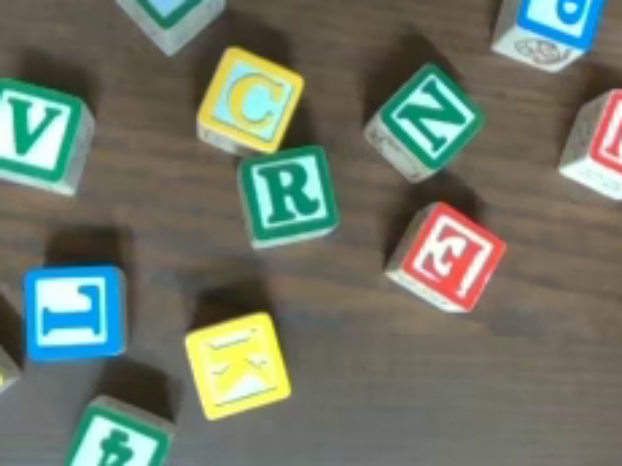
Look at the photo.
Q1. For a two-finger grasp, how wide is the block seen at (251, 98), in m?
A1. roughly 0.031 m

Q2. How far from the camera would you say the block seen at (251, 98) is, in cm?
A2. 30.5 cm or so.

